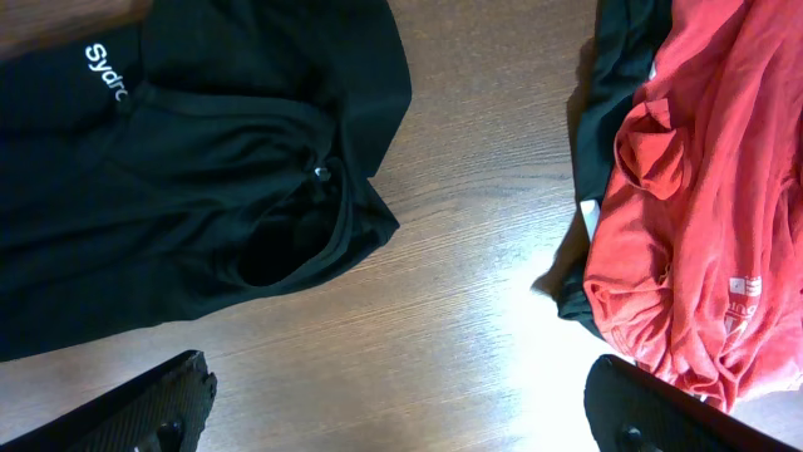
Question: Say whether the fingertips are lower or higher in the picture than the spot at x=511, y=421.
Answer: higher

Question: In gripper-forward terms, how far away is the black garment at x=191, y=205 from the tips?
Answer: 198 mm

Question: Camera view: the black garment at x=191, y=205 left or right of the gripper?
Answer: left

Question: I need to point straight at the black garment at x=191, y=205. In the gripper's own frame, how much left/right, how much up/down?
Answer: left: 150 mm; down: 37 mm

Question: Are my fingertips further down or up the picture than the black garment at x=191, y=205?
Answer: down

